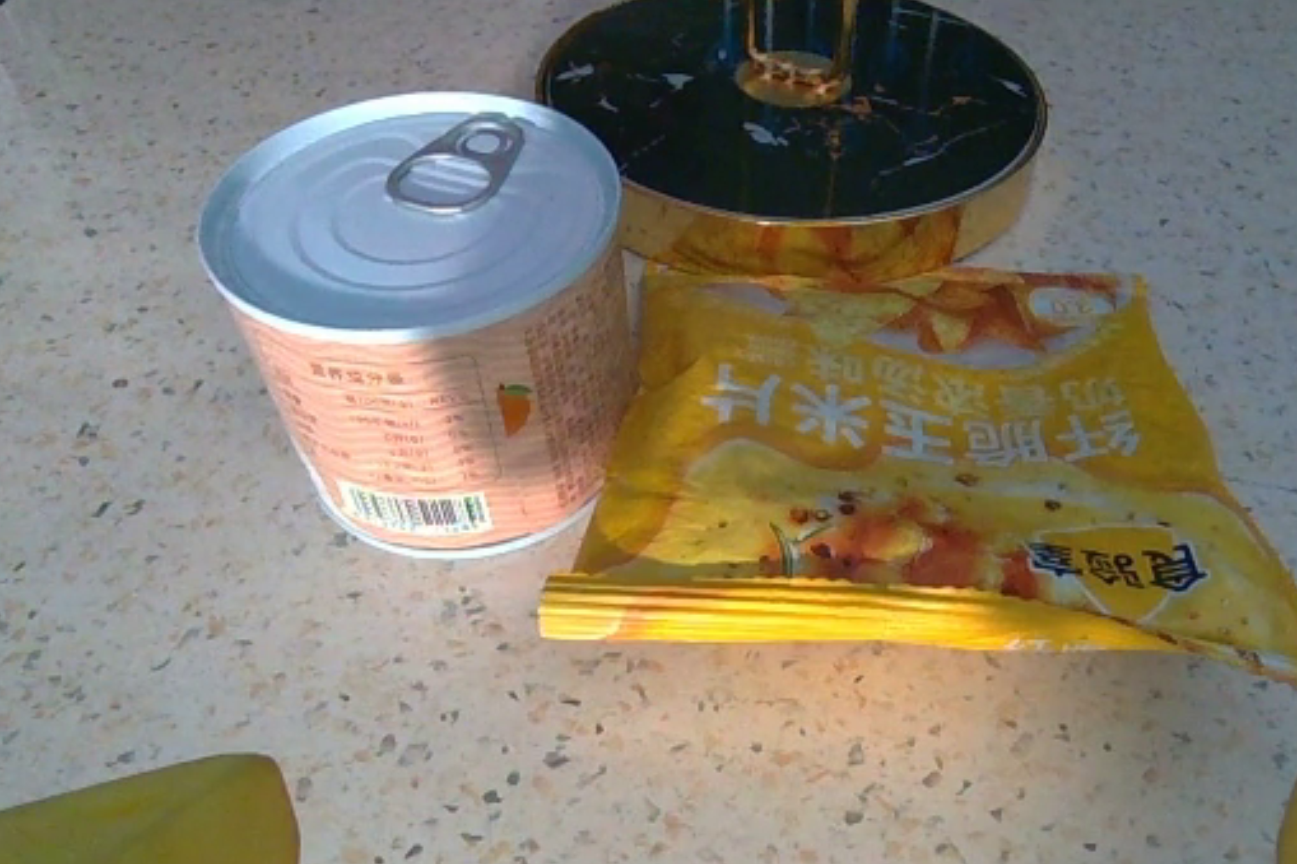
Question: What's the physical length of the tin can near column 426, row 332? Roughly is fine.
Answer: 94 millimetres

Question: Tell me the width of the tin can near column 426, row 332 in the real world. Roughly is fine.
Answer: 66 millimetres

Question: Seen from the camera, which is farther off, the black round gold-rimmed stand near column 796, row 113 or the yellow snack bag near column 923, row 485?
Answer: the black round gold-rimmed stand

